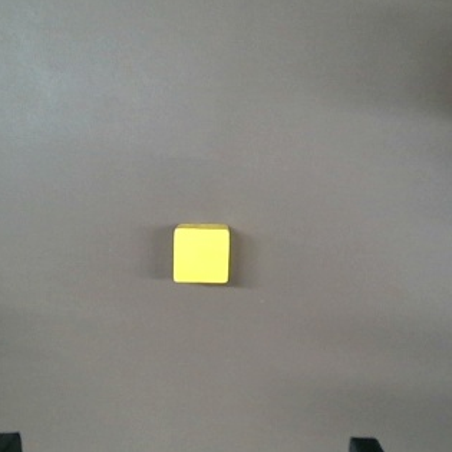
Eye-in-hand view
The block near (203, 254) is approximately 5.2 cm in width.
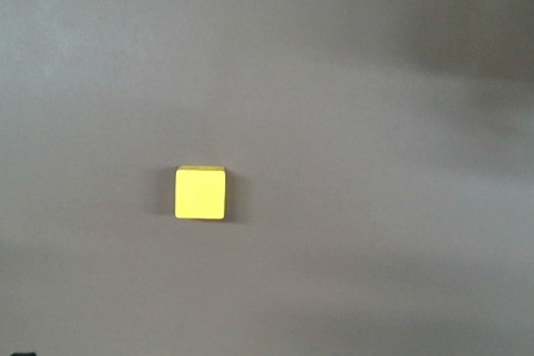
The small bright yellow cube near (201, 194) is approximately 5.2 cm in width.
